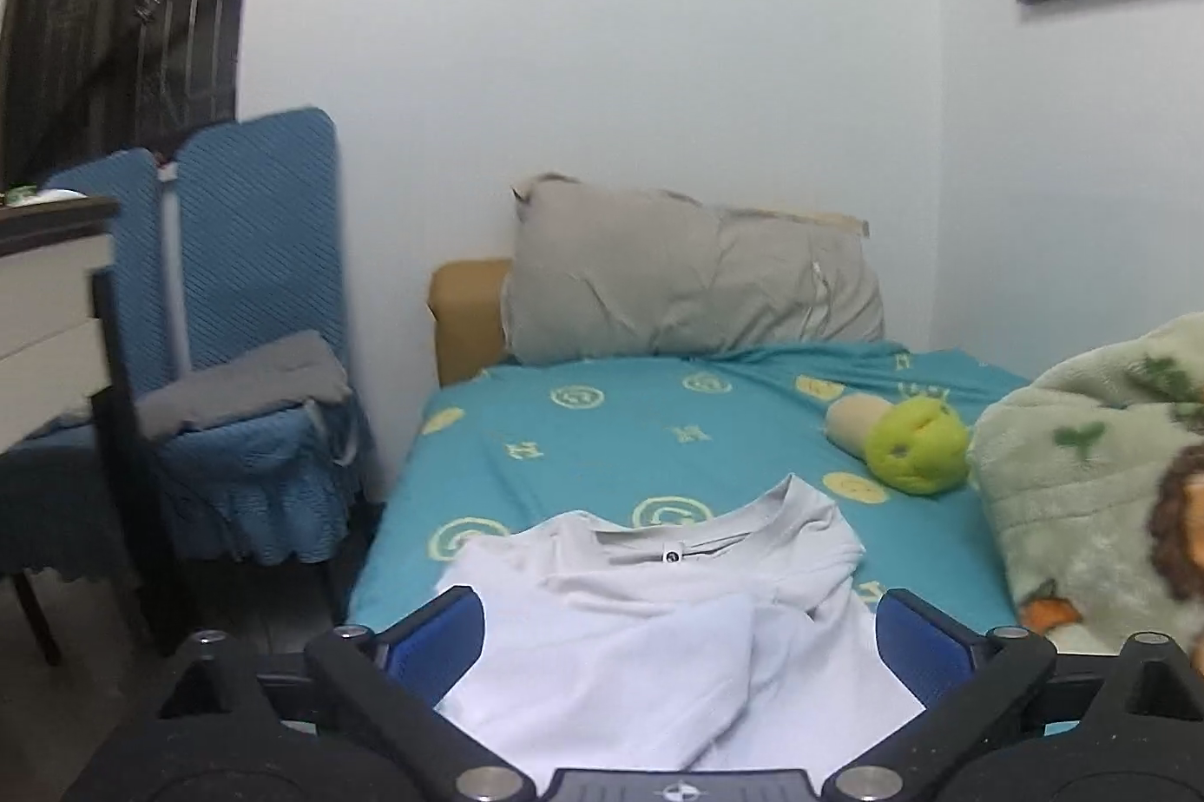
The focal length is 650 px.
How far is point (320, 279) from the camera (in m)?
1.090
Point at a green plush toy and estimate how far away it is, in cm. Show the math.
Position in the image: (914, 443)
Endpoints: (895, 488), (897, 404)
Size in the image = √((897 - 895)² + (488 - 404)²) = 84 px
Physical size ≈ 9.3 cm
Distance = focal length × physical size / size in the image = 650 × 9.3 / 84 = 72.0 cm
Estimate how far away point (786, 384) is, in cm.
99.7
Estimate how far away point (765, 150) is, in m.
1.254
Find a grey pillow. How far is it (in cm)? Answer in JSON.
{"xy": [610, 272], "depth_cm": 106.5}
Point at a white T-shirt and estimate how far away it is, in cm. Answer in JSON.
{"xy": [720, 644], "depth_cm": 33.9}
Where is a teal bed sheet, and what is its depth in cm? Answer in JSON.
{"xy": [654, 440], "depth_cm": 78.1}
